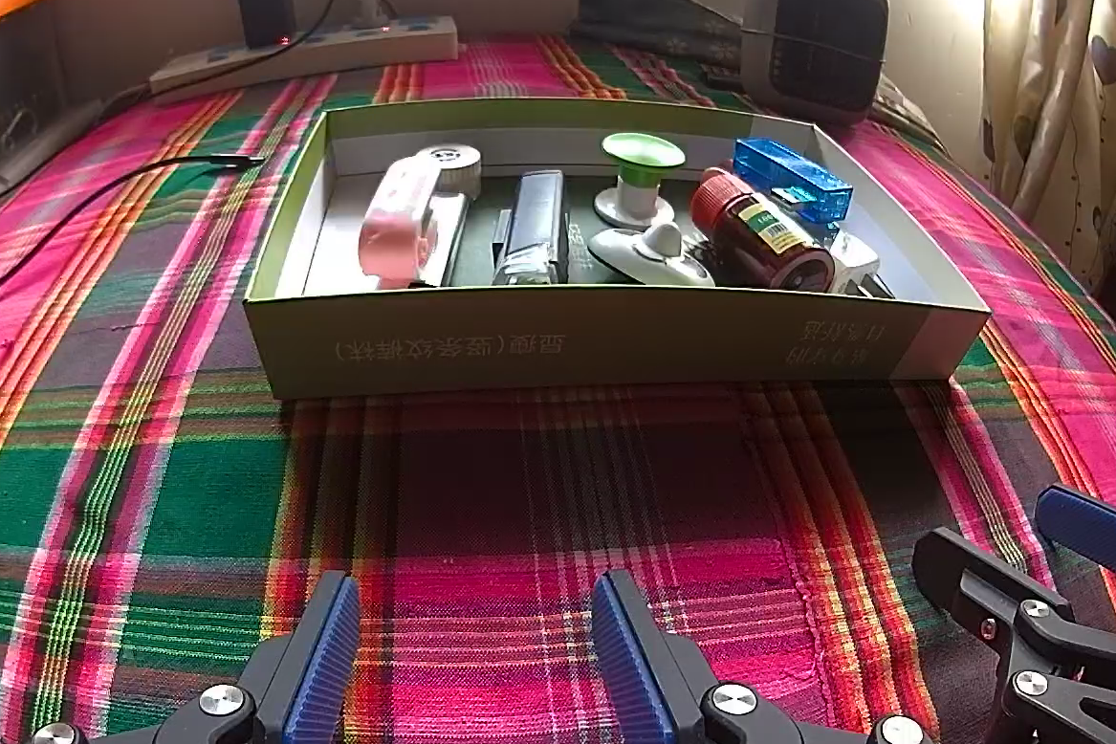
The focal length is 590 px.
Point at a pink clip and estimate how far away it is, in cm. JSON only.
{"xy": [396, 240], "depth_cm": 16.1}
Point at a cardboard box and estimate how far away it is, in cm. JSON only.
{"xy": [454, 335], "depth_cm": 14.5}
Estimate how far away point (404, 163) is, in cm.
17.9
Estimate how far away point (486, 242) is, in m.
0.211
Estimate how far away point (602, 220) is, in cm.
22.3
